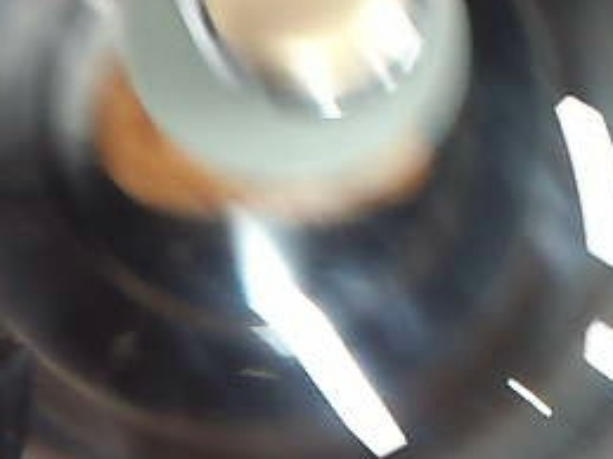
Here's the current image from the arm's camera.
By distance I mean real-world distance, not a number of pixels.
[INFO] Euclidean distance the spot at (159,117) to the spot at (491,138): 167 millimetres
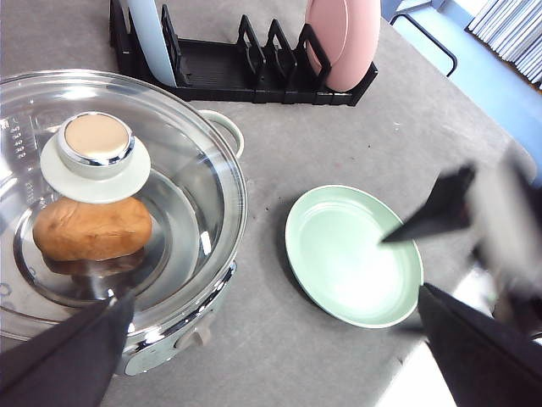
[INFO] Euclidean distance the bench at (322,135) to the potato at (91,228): 414 millimetres
